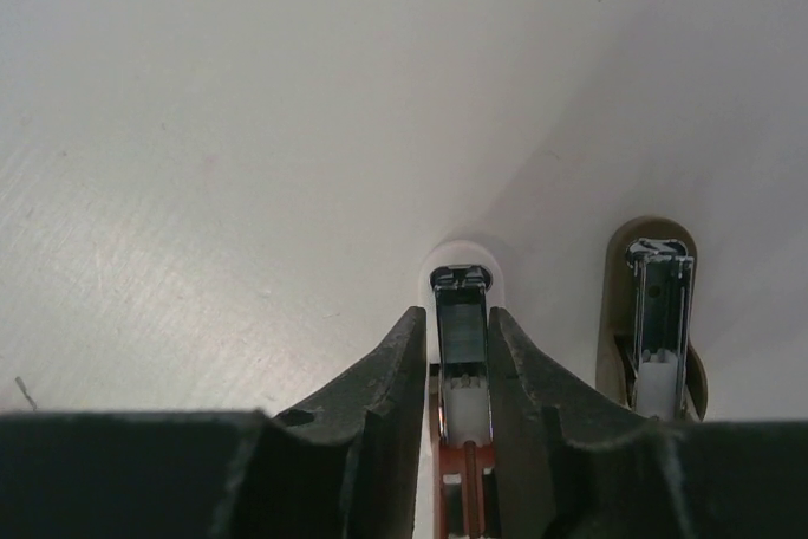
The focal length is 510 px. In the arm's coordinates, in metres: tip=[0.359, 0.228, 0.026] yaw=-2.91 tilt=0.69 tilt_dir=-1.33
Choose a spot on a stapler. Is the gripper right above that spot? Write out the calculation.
Stapler: pixel (463, 316)
Where the gripper would land: (456, 315)
Offset right in the image: about 0.002 m
Offset up in the image: about 0.000 m
Image right, in the arm's axes = (cos(yaw), sin(yaw)) = (cos(-2.91), sin(-2.91)) = (-0.973, -0.230)
Image up, in the arm's axes = (-sin(yaw), cos(yaw)) = (0.230, -0.973)
Move = offset right * image right + offset up * image up = 0.002 * (-0.973, -0.230) + 0.000 * (0.230, -0.973) = (-0.002, 0.000) m
Goal = tip + move = (0.359, 0.228) + (-0.002, 0.000) = (0.357, 0.228) m
Length of the move = sqrt((-0.002)^2 + 0.000^2) = 0.002 m
Lined up (within 0.02 m)? 0.002 < 0.02, so yes
